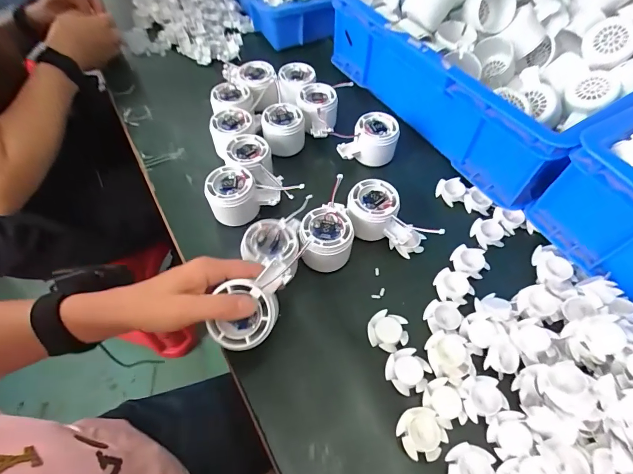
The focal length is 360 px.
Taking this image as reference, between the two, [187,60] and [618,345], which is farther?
[187,60]

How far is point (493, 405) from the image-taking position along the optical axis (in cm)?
33.2

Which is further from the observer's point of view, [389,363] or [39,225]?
[39,225]

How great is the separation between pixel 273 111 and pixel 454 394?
0.398m

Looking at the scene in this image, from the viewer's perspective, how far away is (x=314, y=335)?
383 mm

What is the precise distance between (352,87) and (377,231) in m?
0.270

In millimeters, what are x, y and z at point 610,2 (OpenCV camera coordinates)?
(414, -331, 511)

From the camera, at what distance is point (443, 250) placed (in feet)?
1.407

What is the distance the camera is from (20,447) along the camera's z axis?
0.200 m

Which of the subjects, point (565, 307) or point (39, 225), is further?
point (39, 225)

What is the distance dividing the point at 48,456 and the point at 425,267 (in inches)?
14.21

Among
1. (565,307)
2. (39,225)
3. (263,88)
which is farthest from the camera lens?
(39,225)

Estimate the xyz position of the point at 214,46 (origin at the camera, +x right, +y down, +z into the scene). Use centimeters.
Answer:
(-17.3, -32.5, 61.8)

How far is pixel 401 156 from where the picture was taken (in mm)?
519

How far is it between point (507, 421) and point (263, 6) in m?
0.635

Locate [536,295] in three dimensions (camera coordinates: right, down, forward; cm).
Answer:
(23.0, 6.1, 38.0)

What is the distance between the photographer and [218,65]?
607 mm

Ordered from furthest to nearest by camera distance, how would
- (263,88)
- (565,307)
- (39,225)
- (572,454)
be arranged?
1. (39,225)
2. (263,88)
3. (565,307)
4. (572,454)

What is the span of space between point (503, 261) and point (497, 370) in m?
0.136

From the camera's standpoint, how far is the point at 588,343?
1.089 ft

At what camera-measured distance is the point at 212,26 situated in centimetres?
67.5

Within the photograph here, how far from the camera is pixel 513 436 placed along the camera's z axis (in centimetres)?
31.2

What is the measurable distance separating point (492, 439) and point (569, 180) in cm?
27.0
